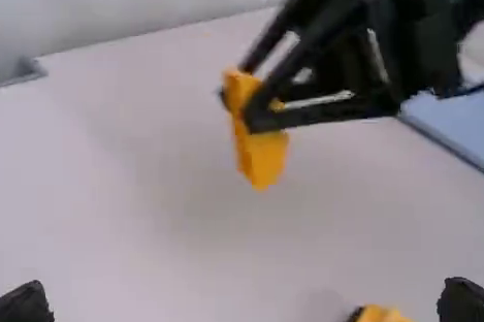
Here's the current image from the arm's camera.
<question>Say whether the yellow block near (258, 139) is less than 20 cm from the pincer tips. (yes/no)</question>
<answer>yes</answer>
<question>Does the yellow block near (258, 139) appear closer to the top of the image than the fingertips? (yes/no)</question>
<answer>yes</answer>
